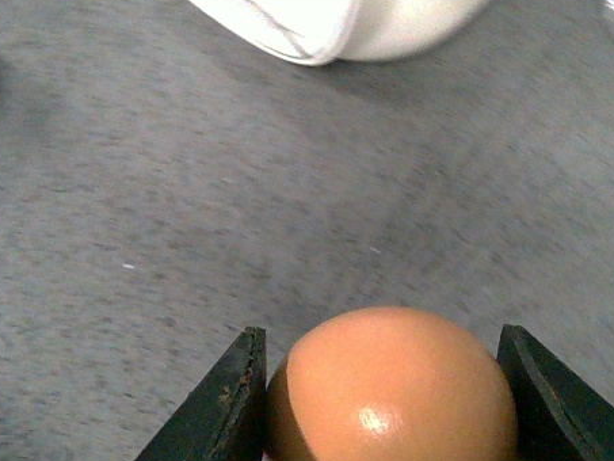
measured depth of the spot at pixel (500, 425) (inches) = 3
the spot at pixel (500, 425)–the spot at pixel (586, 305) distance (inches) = 8
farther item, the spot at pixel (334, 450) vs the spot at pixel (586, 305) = spot at pixel (586, 305)
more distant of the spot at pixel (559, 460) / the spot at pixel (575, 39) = spot at pixel (575, 39)
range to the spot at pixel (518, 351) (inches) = 3
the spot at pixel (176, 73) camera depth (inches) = 12
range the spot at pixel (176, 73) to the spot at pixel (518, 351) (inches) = 10
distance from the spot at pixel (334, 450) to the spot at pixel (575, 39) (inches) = 13
